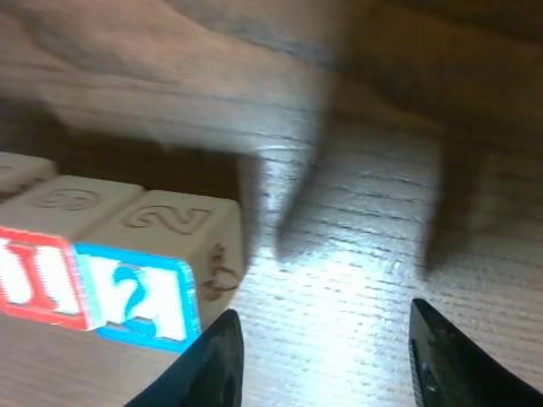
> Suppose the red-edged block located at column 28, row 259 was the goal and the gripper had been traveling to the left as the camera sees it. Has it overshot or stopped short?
stopped short
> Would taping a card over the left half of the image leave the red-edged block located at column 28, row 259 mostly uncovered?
no
